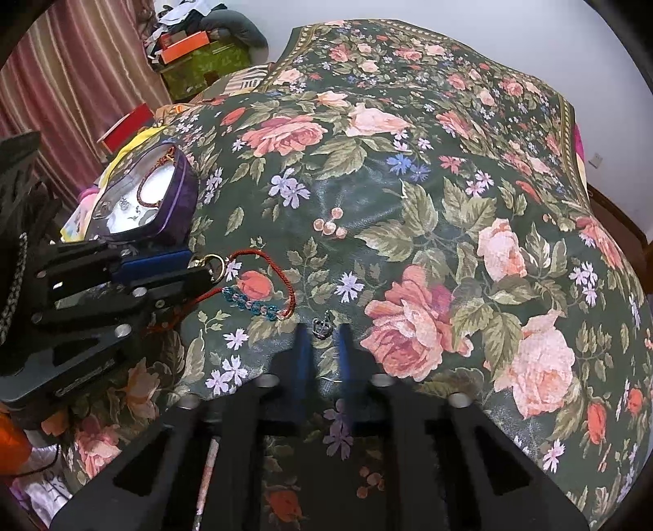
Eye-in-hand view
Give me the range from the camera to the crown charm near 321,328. about 0.130 m
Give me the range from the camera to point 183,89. about 1.133 m
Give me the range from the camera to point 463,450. about 0.043 m
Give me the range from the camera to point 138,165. about 0.174 m
